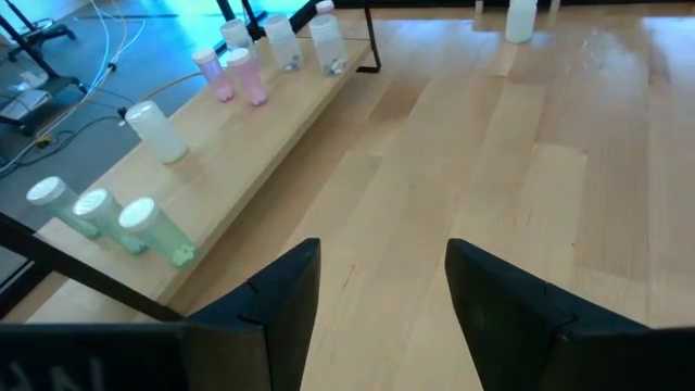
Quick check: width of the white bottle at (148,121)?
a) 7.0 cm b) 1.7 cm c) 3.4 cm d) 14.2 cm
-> c
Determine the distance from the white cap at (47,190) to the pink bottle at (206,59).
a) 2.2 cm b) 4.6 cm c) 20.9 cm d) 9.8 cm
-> c
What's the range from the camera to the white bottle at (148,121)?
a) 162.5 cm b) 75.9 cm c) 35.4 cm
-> c
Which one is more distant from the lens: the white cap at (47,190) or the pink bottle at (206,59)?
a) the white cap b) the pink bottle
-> b
